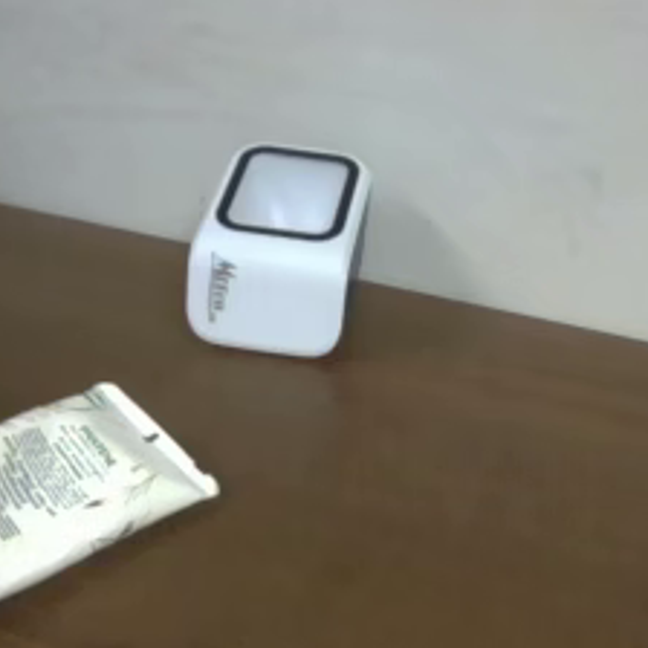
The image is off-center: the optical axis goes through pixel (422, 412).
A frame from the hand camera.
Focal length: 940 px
**Question:** xyz of the scanner relative to the camera, in mm, axes x forward, y right, z up.
**Answer:** (521, -80, 90)

